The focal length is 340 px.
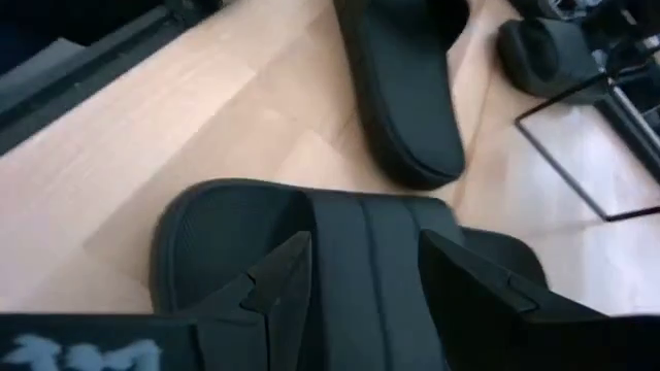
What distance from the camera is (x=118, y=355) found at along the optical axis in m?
0.035

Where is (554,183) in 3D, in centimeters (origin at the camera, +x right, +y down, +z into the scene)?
(25.7, -0.3, 38.2)

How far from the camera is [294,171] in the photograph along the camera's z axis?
0.664ft

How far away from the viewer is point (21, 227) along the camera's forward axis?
0.423ft

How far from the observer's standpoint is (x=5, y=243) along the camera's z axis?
0.125 metres

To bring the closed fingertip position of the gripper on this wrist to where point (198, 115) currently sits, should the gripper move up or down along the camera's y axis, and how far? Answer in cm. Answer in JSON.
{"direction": "up", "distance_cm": 5.7}

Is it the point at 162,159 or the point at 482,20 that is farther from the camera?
the point at 482,20

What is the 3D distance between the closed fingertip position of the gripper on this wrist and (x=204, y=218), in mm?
77

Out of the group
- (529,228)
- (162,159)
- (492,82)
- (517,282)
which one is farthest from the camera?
(492,82)

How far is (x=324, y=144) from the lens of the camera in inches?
8.70

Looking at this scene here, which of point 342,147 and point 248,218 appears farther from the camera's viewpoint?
point 342,147

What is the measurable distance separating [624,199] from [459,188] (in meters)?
0.384

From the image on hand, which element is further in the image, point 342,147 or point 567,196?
point 567,196

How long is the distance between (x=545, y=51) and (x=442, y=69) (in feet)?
0.711

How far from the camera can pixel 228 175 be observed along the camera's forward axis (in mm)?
180

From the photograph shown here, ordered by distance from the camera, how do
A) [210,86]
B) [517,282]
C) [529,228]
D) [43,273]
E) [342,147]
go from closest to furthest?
[517,282] < [43,273] < [210,86] < [342,147] < [529,228]

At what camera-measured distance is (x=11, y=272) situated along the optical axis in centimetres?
12.3

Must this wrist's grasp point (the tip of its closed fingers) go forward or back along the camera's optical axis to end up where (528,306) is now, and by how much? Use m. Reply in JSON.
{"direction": "back", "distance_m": 0.050}

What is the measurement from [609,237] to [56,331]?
0.543 metres

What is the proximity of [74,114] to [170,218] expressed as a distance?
0.068m

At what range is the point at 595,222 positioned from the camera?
1.341 feet

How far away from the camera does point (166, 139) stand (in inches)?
6.65

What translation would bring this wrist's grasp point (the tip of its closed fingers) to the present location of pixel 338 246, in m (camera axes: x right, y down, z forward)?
(-0.008, 0.007, 0.030)

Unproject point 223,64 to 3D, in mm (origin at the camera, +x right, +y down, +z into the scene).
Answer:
(-66, -74, 200)

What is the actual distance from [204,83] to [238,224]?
0.293 feet

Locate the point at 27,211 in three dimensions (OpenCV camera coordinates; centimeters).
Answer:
(-12.2, 1.0, 13.1)

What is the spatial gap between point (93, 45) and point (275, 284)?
6.90 inches
